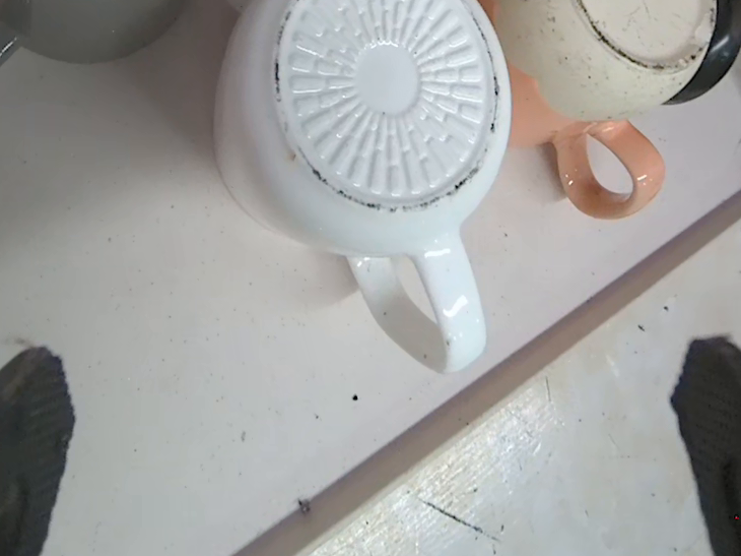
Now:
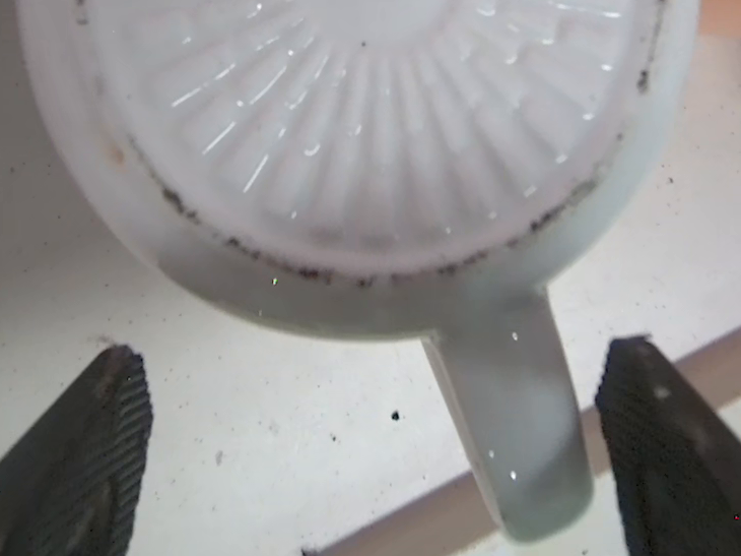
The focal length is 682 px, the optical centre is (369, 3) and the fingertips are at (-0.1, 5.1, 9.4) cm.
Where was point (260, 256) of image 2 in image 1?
[351, 198]
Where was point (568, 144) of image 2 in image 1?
[466, 154]
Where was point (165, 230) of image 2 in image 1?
[314, 189]
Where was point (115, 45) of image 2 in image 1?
[291, 110]
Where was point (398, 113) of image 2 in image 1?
[399, 142]
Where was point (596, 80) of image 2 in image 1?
[474, 128]
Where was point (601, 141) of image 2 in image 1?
[479, 152]
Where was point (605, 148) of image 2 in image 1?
[480, 155]
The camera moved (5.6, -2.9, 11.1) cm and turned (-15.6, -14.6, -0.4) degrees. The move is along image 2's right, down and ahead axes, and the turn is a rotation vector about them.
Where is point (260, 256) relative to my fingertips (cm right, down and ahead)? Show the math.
Same point in image 1: (351, 198)
Lens distortion: small
Without the rotation = (351, 198) rotated by (15.6, 14.6, 0.4) degrees = (525, 9)
Disparity in x = 525 − 260 = 265 px
Pixels from centre = 525 − 369 = 156 px
Depth = (focal length × move right − pixels from centre × move ahead) ÷ disparity = (682 × 5.6 − 156 × 11.1) ÷ 265 = (3819.2 − 1731.6) ÷ 265 = 2087.6 ÷ 265 = 7.9 cm
Right of the camera ≈ -1.3 cm
Down from the camera ≈ 2.7 cm
Offset = (right, down, depth) − fingertips = (-1.3, 2.7, 7.9) − (-0.1, 5.1, 9.4) = (-1.2, -2.4, -1.5) cm
Between the fingers? no
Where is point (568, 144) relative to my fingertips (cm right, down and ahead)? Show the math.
Same point in image 1: (466, 154)
Lens distortion: small
Without the rotation = (466, 154) rotated by (15.6, 14.6, 0.4) degrees = (650, -30)
Disparity in y = -30 − 144 = -174 px
Pixels from centre = -30 − 3 = -33 px
Depth = (focal length × move down − pixels from centre × move ahead) ÷ disparity = (682 × (-2.9) − (-33) × 11.1) ÷ (-174) = (-1977.8 − (-366.3)) ÷ (-174) = -1611.5 ÷ (-174) = 9.3 cm
Right of the camera = (x − centre x) × depth ÷ focal length = (568 − 369) × 9.3 ÷ 682 = 2.7 cm
Down from the camera = (y − centre y) × depth ÷ focal length = (144 − 3) × 9.3 ÷ 682 = 1.9 cm
Offset = (right, down, depth) − fingertips = (2.7, 1.9, 9.3) − (-0.1, 5.1, 9.4) = (2.8, -3.2, -0.1) cm
Between the fingers? no
